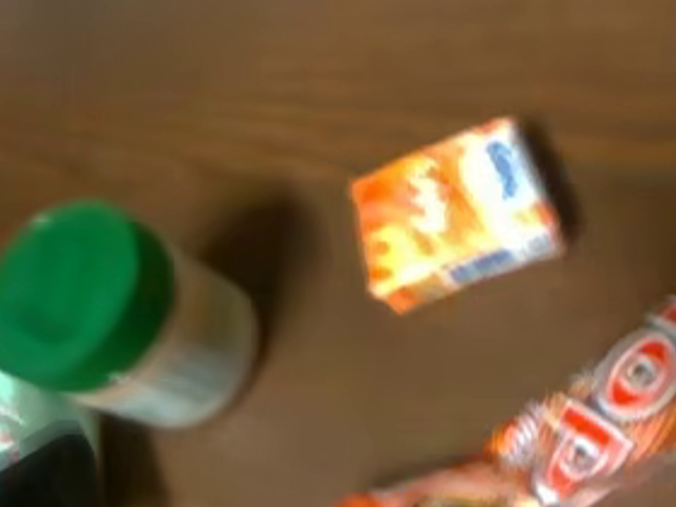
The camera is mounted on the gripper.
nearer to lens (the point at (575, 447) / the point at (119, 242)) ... the point at (575, 447)
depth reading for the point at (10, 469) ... 3.5 inches
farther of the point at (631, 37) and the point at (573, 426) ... the point at (631, 37)
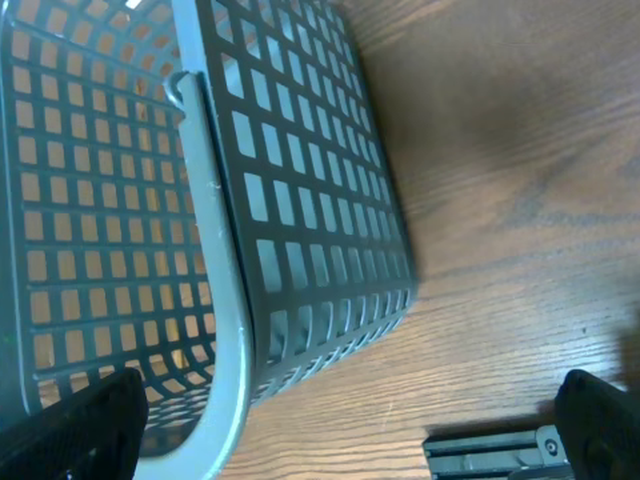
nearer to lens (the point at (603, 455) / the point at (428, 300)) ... the point at (603, 455)
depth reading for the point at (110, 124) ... 16.1 inches
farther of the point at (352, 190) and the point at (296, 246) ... the point at (352, 190)
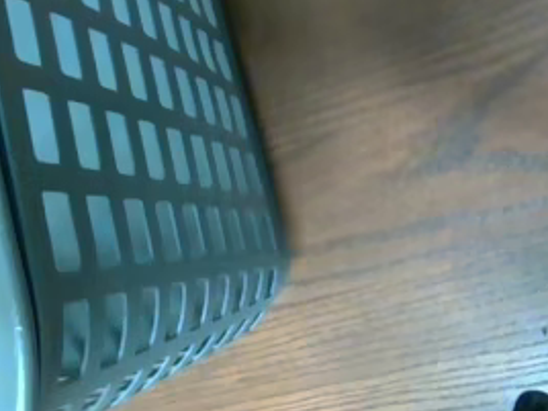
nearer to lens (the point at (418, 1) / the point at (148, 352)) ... the point at (148, 352)
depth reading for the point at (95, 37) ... 9.7 inches
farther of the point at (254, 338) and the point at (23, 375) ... the point at (254, 338)
